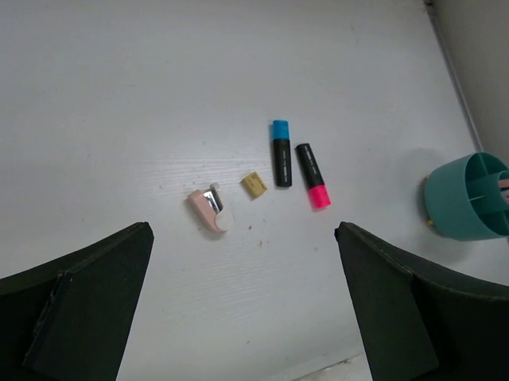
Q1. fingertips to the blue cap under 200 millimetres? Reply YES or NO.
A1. NO

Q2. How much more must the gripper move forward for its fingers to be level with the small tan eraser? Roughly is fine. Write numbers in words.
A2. two hundred six millimetres

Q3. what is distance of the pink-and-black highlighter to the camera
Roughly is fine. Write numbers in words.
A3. four hundred seventy-five millimetres

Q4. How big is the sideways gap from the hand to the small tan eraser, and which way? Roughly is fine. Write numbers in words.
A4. right by two millimetres

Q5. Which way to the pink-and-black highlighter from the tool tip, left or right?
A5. right

